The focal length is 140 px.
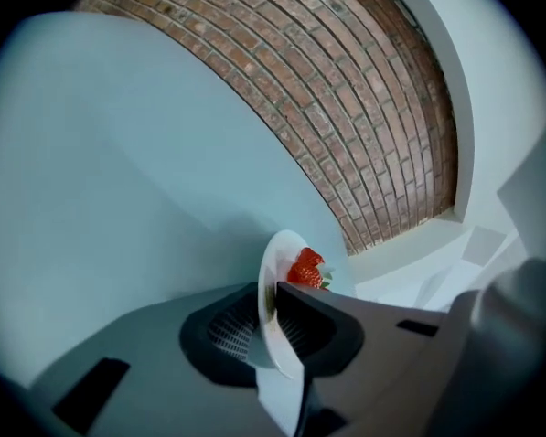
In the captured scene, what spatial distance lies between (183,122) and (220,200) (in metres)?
0.106

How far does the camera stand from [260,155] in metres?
0.246

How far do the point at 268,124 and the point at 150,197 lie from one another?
44.0 centimetres

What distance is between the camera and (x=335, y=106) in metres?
0.337

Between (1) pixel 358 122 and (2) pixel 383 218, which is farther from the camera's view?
(2) pixel 383 218

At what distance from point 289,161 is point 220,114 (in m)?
0.249

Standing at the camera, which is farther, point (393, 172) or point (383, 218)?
point (383, 218)

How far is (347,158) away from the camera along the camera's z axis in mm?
441

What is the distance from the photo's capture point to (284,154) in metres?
0.403

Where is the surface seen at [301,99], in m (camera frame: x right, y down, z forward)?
(0.087, -0.360, 0.336)

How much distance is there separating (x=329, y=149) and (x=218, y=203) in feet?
1.488

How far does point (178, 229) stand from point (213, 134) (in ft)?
0.468

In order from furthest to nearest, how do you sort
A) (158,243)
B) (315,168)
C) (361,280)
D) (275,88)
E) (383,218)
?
(361,280) > (383,218) > (315,168) > (275,88) > (158,243)

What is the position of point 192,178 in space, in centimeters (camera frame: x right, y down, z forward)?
(-7.0, -3.5, 10.8)

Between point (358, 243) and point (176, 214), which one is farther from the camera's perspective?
point (358, 243)

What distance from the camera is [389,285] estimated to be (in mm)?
683

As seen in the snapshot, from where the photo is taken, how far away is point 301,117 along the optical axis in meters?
0.373

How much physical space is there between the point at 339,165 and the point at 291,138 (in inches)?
7.97

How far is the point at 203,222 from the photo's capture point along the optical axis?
10.0 centimetres

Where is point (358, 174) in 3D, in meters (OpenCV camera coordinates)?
(0.327, -0.170, 0.472)

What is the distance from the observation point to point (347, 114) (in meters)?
0.346

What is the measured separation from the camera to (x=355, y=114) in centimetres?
34.1

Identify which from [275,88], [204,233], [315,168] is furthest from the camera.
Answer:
[315,168]
